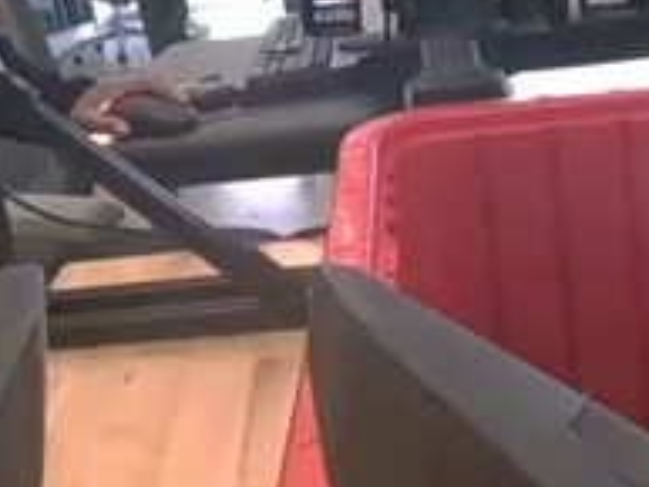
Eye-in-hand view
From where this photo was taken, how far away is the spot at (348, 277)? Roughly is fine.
0.11 m.
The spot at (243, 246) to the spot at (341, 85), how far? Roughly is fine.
0.41 m.
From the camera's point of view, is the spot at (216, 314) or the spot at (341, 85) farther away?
The spot at (341, 85).
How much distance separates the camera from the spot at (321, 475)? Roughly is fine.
0.27 m.
